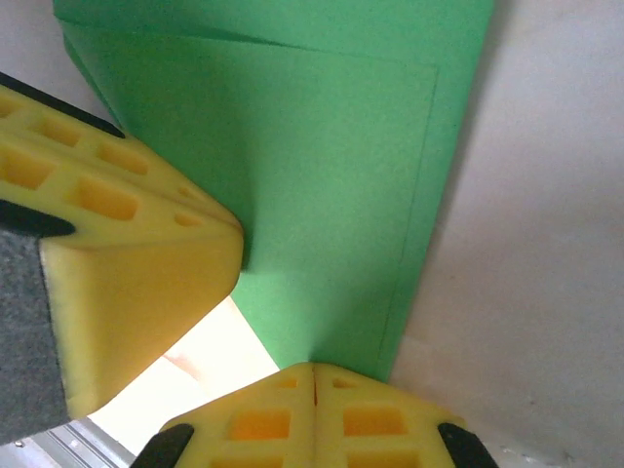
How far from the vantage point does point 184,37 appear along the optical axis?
0.074 m

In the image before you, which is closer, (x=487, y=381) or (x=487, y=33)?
(x=487, y=33)

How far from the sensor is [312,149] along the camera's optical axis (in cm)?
6.9

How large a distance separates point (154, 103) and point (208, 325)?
0.060 meters

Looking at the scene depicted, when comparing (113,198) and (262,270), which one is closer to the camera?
(113,198)

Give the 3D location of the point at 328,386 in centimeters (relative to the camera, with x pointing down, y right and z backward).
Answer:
(3.0, 0.3, -7.7)

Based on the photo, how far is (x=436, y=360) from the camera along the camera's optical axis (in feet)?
0.244

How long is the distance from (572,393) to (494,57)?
2.17 inches

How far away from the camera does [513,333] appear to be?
0.212ft

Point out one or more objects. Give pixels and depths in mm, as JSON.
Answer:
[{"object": "paper", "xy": [331, 186], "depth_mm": 70}]

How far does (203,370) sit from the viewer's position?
11.9 cm

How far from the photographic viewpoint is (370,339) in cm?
7.9

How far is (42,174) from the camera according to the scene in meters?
0.061

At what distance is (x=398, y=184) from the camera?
63 mm

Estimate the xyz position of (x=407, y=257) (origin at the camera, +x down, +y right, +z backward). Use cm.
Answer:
(0.3, 1.7, -6.8)

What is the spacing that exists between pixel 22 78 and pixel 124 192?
2.92 inches

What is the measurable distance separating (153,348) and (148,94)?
0.054 meters
